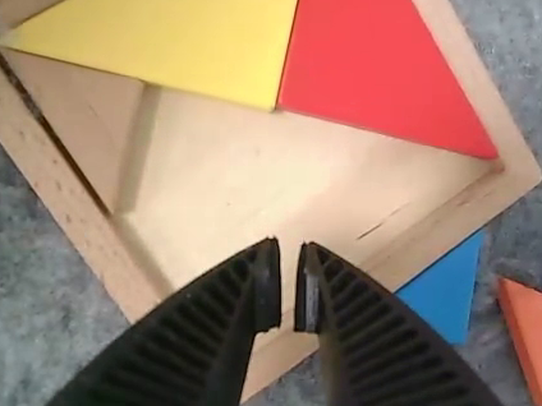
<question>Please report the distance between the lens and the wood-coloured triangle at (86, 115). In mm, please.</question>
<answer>151 mm.</answer>
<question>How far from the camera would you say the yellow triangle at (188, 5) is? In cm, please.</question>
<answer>It's roughly 14.9 cm from the lens.</answer>
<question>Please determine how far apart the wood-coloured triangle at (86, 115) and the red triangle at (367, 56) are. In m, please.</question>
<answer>About 0.077 m apart.</answer>
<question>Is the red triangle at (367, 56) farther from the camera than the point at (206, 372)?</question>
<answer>Yes</answer>
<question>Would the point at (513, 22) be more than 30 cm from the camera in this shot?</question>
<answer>No</answer>
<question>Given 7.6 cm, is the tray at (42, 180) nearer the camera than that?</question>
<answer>No</answer>
